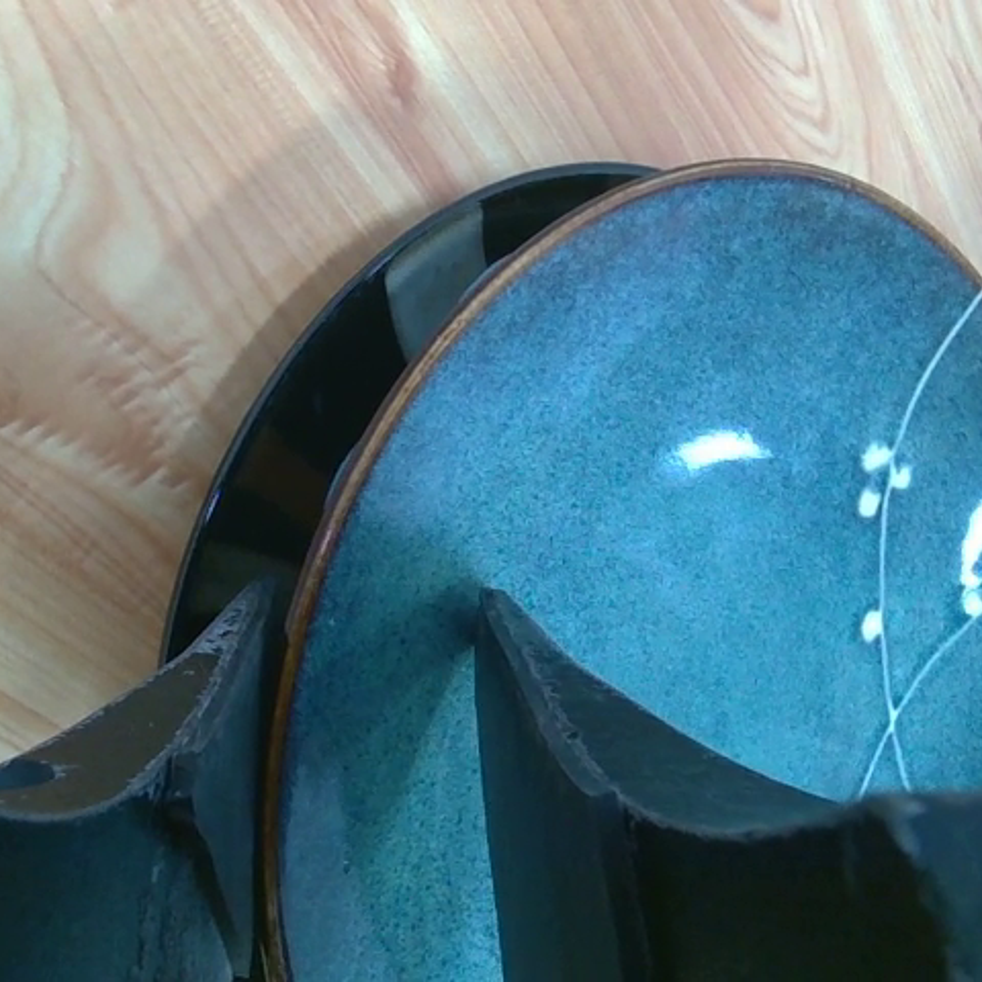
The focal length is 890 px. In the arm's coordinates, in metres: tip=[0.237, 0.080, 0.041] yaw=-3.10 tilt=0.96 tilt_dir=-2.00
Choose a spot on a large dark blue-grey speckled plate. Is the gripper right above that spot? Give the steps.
Large dark blue-grey speckled plate: at (710, 440)
Where the gripper would land: (384, 603)
Gap right in the picture ≈ 0.069 m
Gap up in the picture ≈ 0.028 m
Picture right, in the arm's axes = (cos(yaw), sin(yaw)) = (cos(-3.10), sin(-3.10)) = (-0.999, -0.042)
Picture up, in the arm's axes = (-sin(yaw), cos(yaw)) = (0.042, -0.999)
Move = gap right × picture right + gap up × picture up = 0.069 × (-0.999, -0.042) + 0.028 × (0.042, -0.999) = (-0.068, -0.031) m
New position = tip + move = (0.237, 0.080) + (-0.068, -0.031) = (0.169, 0.049) m
Distance to move = √((-0.068)² + (-0.031)²) = 0.075 m
Lined up (within 0.02 m)? 0.075 ≥ 0.02, so no
